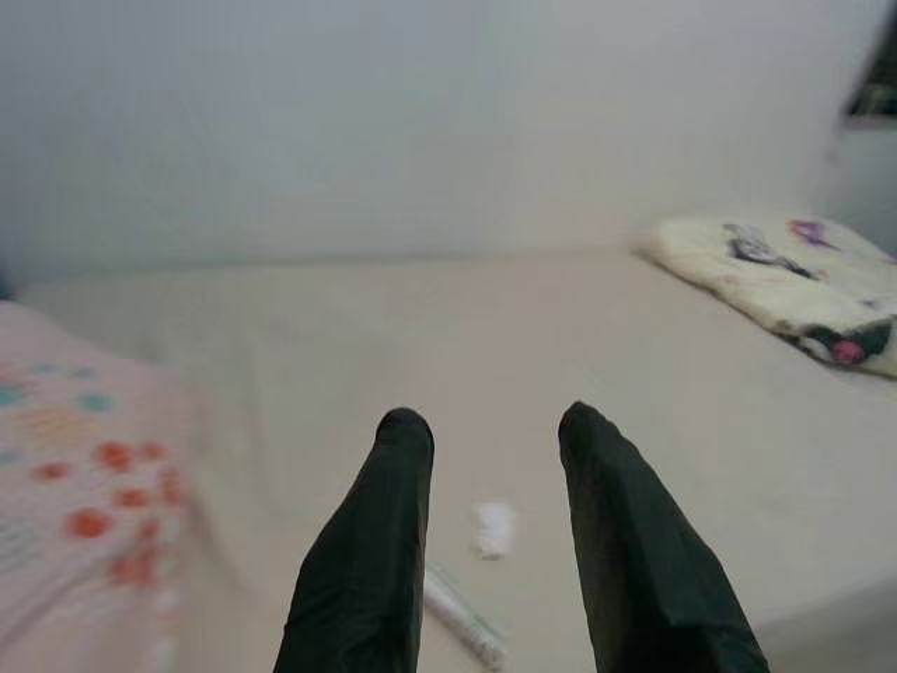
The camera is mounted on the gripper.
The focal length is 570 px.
1. Is the small white scrap to the left or right of the pillow at pixel (94, 424) in the image?
A) left
B) right
B) right
2. which direction does the long white wrapper need to be dragged to reach the pillow at pixel (94, 424), right or left?
A) left
B) right
A) left
3. Robot gripper fingers open to 6 cm: is the small white scrap narrow enough to fit between them?
A) Yes
B) No
A) Yes
4. Considering only the image's vertical axis, to reach the pillow at pixel (94, 424), which way does the long white wrapper need to move?
A) down
B) up
B) up
